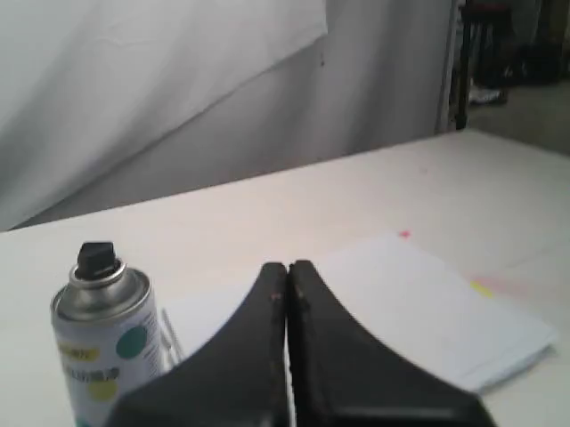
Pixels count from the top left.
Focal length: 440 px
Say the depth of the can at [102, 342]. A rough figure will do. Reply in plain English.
Along the camera's viewing axis, the can at [102, 342] is 26cm out.
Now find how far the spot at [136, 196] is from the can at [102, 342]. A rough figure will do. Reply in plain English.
The segment joining the can at [102, 342] and the spot at [136, 196] has a length of 76cm.
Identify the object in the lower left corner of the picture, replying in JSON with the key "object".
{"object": "spray can"}
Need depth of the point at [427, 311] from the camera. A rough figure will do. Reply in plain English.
In camera coordinates, the point at [427, 311] has a depth of 45cm.
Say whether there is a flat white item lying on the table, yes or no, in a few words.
Yes, there is.
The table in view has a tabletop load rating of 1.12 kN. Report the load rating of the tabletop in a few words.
1.12 kN
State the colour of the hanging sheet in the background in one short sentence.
The hanging sheet is pale grey.
